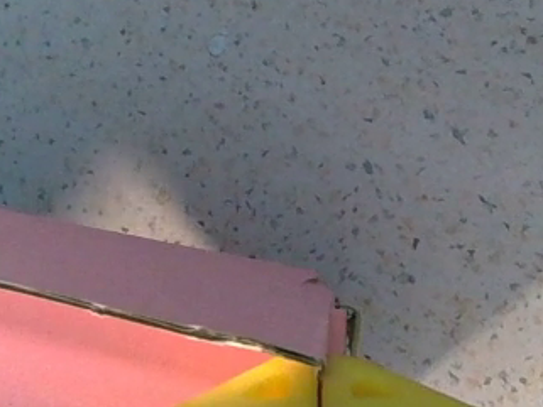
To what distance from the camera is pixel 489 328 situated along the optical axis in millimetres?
208

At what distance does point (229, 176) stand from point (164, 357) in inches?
5.40

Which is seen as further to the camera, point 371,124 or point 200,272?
point 371,124

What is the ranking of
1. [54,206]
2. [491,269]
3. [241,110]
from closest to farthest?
1. [491,269]
2. [241,110]
3. [54,206]

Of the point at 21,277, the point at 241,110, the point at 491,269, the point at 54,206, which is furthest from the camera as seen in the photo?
the point at 54,206

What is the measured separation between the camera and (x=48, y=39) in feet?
0.87

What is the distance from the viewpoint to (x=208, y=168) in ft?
0.79

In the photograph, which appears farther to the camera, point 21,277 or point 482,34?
point 482,34

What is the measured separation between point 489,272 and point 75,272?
0.465 ft

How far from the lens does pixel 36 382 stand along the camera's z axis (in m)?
0.12

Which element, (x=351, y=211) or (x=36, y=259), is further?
(x=351, y=211)

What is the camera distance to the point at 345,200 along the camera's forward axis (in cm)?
22.4

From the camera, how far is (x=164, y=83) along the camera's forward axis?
0.25 metres

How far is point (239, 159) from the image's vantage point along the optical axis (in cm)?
23.7

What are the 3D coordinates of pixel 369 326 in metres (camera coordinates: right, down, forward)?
(0.032, 0.040, 0.220)

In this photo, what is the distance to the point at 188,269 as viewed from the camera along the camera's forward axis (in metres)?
0.11

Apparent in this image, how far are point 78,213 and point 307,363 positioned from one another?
0.620 ft

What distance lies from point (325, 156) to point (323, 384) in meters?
0.15

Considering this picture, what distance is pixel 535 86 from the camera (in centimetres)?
20.5

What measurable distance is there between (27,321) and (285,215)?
0.13 m

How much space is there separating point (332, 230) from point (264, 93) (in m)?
0.05

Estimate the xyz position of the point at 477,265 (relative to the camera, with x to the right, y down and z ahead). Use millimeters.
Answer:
(66, 20, 210)

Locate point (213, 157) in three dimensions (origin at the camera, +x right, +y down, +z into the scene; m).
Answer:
(-0.021, -0.017, 0.241)
